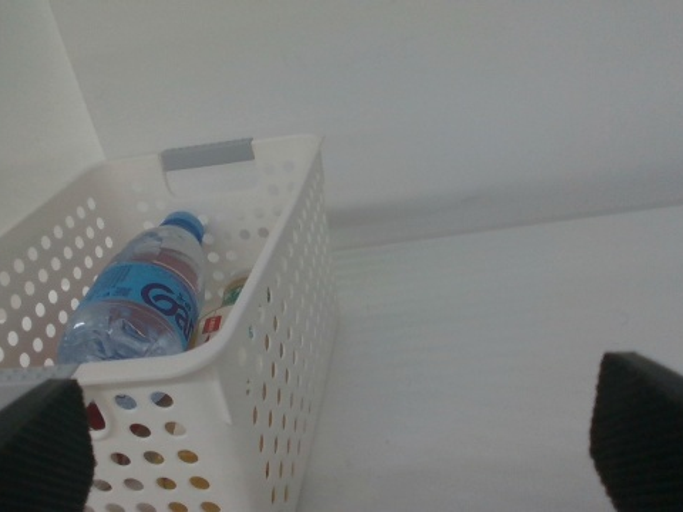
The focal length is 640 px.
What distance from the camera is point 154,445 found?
241 millimetres

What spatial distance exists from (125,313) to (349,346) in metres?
0.185

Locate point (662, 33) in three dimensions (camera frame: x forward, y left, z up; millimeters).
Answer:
(541, -263, 183)

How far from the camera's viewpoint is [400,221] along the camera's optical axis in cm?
63.5

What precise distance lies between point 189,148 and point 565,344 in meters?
0.296

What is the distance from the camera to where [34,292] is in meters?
0.386

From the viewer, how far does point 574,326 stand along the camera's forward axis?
44.8cm

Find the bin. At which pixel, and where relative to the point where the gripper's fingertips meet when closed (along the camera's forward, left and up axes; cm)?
[286, 285], offset (19.5, 2.7, 1.5)

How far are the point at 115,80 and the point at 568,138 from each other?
0.412 meters

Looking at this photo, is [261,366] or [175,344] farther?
[175,344]

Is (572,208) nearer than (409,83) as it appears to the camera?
No

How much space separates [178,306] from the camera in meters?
0.358

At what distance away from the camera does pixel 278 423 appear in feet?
0.979

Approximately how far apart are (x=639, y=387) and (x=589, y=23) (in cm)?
51.4

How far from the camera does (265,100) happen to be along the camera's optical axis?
58.3 centimetres

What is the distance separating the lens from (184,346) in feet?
1.143

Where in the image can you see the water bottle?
[137, 302]

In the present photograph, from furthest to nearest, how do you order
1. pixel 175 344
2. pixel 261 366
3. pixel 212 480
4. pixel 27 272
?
1. pixel 27 272
2. pixel 175 344
3. pixel 261 366
4. pixel 212 480

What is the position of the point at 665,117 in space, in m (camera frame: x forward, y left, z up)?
(0.576, -0.283, 0.121)
